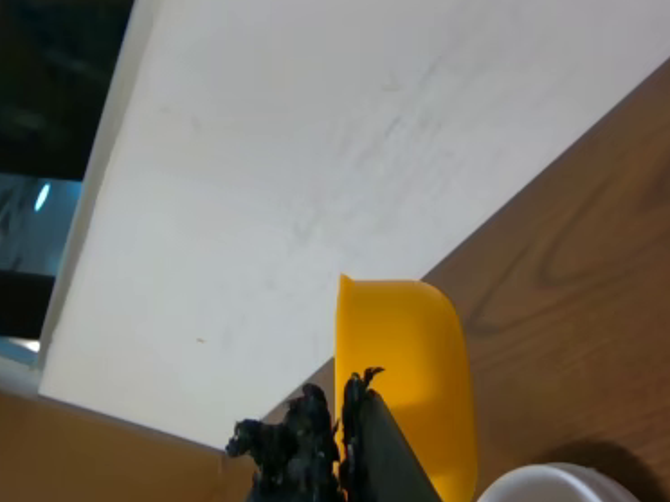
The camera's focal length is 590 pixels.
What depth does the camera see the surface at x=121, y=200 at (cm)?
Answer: It's 61.6 centimeters away.
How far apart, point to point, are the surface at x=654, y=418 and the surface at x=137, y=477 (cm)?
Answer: 89.6 centimeters or so.
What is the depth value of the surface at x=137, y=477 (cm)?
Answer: 100.4 centimeters from the camera.
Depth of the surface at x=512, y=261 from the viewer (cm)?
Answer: 51.6 centimeters or so.
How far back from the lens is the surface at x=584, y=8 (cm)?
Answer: That's 41.6 centimeters.
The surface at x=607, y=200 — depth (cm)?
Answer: Its depth is about 43.9 centimeters.
